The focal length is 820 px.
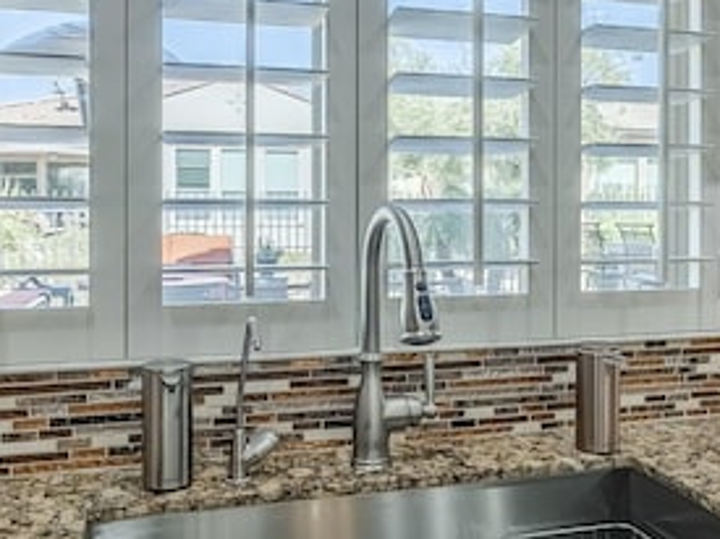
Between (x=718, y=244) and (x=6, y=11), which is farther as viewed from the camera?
(x=718, y=244)

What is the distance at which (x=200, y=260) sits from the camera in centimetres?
125

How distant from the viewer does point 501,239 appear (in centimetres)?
137

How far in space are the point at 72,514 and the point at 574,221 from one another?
0.90 metres

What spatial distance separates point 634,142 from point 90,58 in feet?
2.99

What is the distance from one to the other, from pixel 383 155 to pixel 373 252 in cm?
19

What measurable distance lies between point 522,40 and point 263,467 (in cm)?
81

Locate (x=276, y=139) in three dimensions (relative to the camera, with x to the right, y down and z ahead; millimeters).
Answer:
(-128, -200, 1242)

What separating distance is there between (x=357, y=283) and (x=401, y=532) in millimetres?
375

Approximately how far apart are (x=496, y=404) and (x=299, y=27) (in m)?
0.71

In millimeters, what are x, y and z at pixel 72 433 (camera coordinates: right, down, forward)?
(-427, 239, 1249)

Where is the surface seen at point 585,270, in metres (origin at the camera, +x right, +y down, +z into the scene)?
(0.39, 0.00, 1.42)

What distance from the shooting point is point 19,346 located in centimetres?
119

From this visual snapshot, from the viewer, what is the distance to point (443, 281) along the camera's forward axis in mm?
1356

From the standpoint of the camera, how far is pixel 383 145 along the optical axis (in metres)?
1.30

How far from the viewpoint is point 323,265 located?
1286 mm

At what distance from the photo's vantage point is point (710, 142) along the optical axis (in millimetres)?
1466

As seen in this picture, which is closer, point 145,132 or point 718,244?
point 145,132

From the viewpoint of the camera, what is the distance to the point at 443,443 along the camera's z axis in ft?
4.47

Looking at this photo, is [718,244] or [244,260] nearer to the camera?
[244,260]

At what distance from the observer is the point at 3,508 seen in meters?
1.11
